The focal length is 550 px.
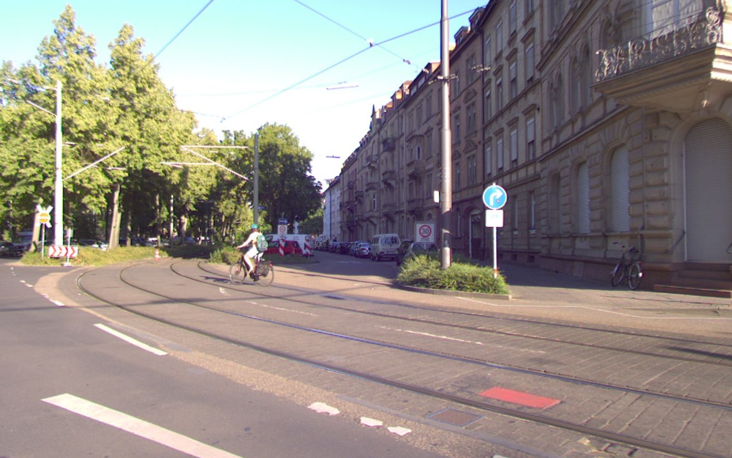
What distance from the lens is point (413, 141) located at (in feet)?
175

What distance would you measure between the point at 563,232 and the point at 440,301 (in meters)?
13.0

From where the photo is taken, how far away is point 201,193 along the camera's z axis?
6830 cm

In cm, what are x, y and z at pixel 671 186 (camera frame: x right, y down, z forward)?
(751, -103, 1394)

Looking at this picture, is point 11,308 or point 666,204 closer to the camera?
point 11,308

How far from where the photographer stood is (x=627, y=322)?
31.5ft

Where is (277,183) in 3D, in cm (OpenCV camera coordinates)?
(-803, -403, 4992)

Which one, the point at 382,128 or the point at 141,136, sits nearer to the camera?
the point at 141,136

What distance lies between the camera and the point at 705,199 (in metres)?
13.6

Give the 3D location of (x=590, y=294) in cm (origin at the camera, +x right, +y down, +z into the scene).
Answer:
(551, 157, 1390)

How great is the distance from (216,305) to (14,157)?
94.6 ft

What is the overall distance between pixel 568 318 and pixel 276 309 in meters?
5.57

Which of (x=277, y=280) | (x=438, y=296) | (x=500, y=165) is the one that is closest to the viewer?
(x=438, y=296)

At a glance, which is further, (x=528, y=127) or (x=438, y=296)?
(x=528, y=127)

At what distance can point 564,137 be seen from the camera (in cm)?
2268

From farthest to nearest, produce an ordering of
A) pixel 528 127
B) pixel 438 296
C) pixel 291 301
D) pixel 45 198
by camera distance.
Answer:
1. pixel 45 198
2. pixel 528 127
3. pixel 438 296
4. pixel 291 301

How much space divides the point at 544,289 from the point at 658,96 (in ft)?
18.5

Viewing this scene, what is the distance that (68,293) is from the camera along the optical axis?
1453 centimetres

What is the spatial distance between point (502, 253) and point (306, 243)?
12512mm

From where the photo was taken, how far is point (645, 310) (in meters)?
11.9

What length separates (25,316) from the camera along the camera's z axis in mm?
9784

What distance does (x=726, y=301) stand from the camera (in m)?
11.8

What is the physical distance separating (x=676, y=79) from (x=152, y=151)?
3583cm
